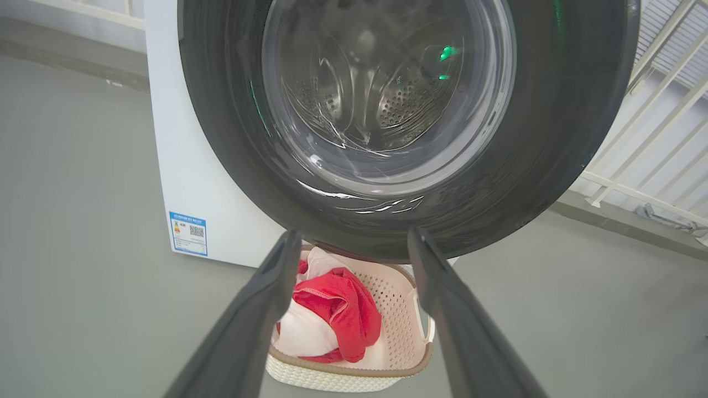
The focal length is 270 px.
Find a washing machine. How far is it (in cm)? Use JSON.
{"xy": [367, 118], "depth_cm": 46.2}
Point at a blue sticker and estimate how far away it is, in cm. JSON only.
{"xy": [188, 225], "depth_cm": 57.2}
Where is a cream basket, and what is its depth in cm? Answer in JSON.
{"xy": [396, 358], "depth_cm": 53.8}
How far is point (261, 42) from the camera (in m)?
0.37
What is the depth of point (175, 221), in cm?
56.6
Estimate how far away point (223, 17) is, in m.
0.33
